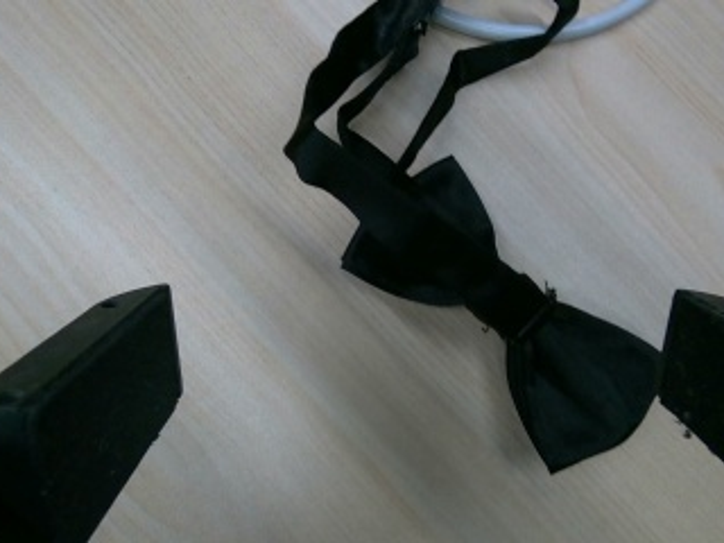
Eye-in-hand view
* **camera range to the point at x=80, y=166:** 163 mm
* **depth at the point at x=437, y=157:** 163 mm
* **deeper of the point at x=473, y=265 and the point at x=111, y=136:** the point at x=111, y=136
* **point-to-point distance the point at x=80, y=166–the point at x=654, y=322:** 196 mm
* **range to the point at x=654, y=322:** 159 mm
* **line length the point at x=111, y=136 to the point at x=437, y=157:** 108 mm
* **true distance the point at x=89, y=272 to the point at x=372, y=254:** 92 mm
* **the point at x=372, y=254 z distance from camera:** 153 mm
